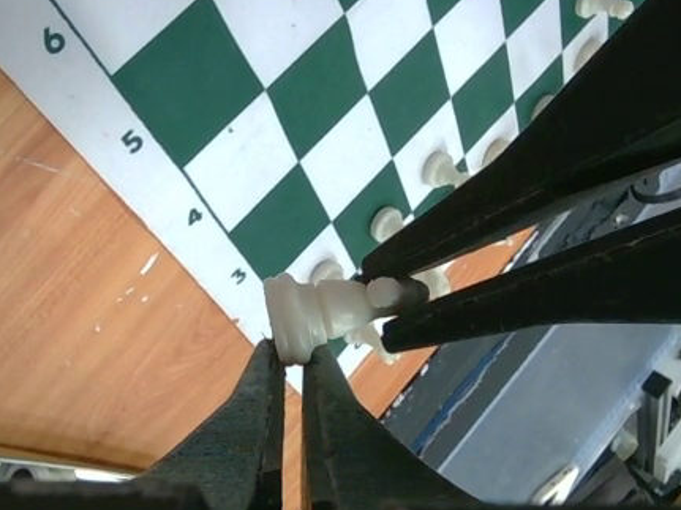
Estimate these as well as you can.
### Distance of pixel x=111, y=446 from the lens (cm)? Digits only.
24.8

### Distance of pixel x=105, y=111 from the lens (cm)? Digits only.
18.3

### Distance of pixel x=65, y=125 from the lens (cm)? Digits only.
17.7

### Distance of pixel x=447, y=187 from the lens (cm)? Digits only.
32.5

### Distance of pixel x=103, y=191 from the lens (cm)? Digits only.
19.6

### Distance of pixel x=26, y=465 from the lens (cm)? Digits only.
21.4

